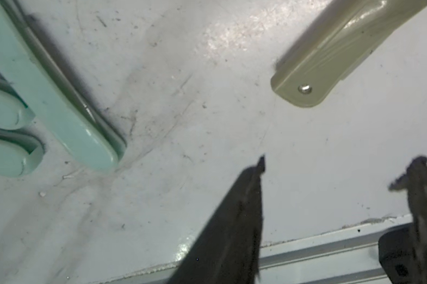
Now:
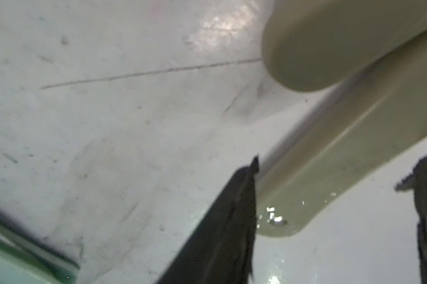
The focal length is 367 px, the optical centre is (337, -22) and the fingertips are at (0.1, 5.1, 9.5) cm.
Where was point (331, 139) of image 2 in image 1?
[354, 7]
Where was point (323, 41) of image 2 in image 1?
out of view
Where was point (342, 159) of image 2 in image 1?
[361, 24]
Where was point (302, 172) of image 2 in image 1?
[329, 37]
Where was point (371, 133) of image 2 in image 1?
[386, 1]
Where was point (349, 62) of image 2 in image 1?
out of view
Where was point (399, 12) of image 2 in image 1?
out of view
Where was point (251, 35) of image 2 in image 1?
out of view
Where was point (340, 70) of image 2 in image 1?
out of view
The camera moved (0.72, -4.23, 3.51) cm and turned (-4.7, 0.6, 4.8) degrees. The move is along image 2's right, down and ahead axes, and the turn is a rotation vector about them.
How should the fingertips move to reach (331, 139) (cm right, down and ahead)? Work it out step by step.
Match in image 1: (354, 7)
Lens distortion: small
Corrected for the turn = (354, 7) rotated by (4.7, -0.6, -4.8) degrees = (351, -24)
Parallax in y = -24 - 139 = -163 px
Pixels from centre = -24 - (-22) = -2 px
Depth = (focal length * move down - pixels from centre * move ahead) / parallax = (367 * (-4.23) - (-2) * 3.51) / (-163) = (-1552.41 - (-7.02)) / (-163) = -1545.39 / (-163) = 9.5 cm
Right of the camera ≈ -0.2 cm
Down from the camera ≈ 3.9 cm
From the fingertips = (right, down, depth) - fingertips = (-0.2, 3.9, 9.5) - (0.1, 5.1, 9.5) = (-0.3, -1.2, 0.0) cm
Between the fingers? maybe
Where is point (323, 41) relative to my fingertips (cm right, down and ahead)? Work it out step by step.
Match in image 1: out of view, so can't triangulate
Depth ≈ 8.1 cm
Right of the camera = (x - centre x) * depth / focal length = (323 - 337) * 8.1 / 367 = -0.3 cm
Down from the camera = (y - centre y) * depth / focal length = (41 - (-22)) * 8.1 / 367 = 1.4 cm
From the fingertips = (right, down, depth) - fingertips = (-0.3, 1.4, 8.1) - (0.1, 5.1, 9.5) = (-0.4, -3.7, -1.4) cm
Between the fingers? no
